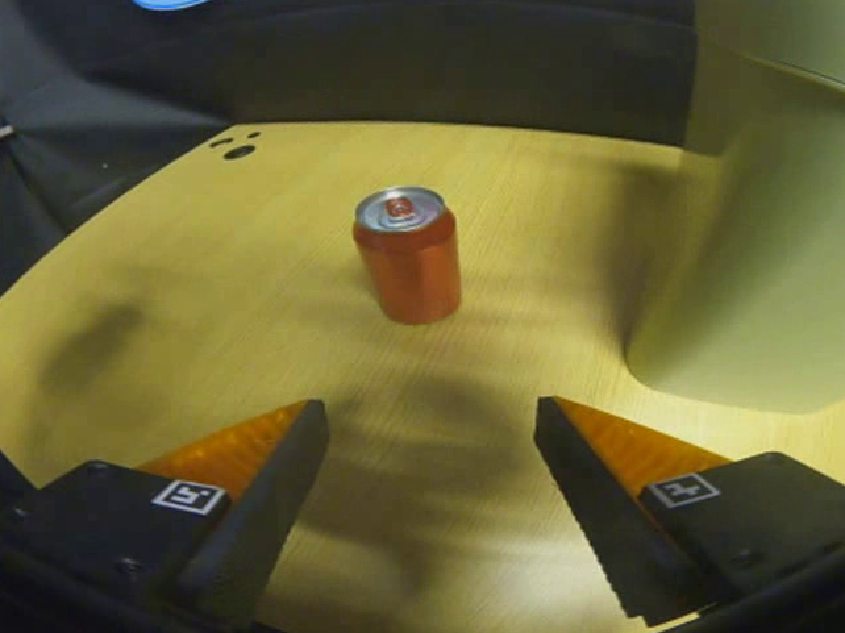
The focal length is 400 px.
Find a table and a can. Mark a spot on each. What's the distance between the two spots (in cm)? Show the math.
Table: pixel (213, 248), depth ~ 38.8 cm
Can: pixel (408, 257), depth ~ 24.3 cm
Gap in the image plane ~ 22.0 cm
Depth gap = 38.8 - 24.3 = 14.5 cm
Straight-line distance = sqrt(gap in the image plane**2 + depth gap**2) = sqrt(22.0**2 + 14.5**2) = 26.3 cm
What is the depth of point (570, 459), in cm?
10.8
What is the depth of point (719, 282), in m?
0.140
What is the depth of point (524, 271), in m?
0.333
